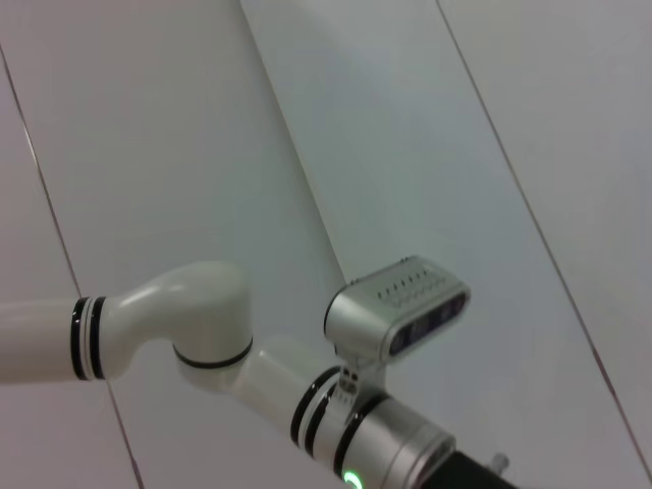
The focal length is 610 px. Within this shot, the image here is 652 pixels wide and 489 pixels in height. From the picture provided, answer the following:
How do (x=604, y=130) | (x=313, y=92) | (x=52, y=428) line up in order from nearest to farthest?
(x=604, y=130), (x=52, y=428), (x=313, y=92)

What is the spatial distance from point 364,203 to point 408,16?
0.281 metres

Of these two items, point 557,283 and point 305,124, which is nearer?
point 557,283

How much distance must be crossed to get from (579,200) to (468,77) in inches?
7.47

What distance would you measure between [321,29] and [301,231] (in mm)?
321

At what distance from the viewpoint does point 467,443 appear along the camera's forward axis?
86.9cm

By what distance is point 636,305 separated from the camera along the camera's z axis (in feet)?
1.974

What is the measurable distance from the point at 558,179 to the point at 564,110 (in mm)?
70

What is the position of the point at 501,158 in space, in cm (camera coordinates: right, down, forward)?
(18.7, -9.7, 68.8)

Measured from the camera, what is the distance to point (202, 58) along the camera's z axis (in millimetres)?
1047

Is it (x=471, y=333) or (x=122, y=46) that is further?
(x=122, y=46)

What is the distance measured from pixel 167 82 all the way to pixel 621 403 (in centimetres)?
79.8

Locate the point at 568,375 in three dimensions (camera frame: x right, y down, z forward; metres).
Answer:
(0.261, 0.143, 0.689)

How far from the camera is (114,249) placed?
88.9 cm

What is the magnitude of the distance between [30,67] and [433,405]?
773mm

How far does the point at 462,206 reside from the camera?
29.95 inches

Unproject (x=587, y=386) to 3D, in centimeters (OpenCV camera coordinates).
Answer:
(27.5, 15.2, 67.3)

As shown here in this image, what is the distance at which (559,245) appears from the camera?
654mm

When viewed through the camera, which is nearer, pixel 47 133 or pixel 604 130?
pixel 604 130

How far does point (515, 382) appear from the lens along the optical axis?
0.760m

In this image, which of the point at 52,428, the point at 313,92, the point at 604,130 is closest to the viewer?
the point at 604,130

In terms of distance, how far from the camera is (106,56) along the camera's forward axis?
3.191 feet

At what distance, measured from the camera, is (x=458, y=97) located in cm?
72.1
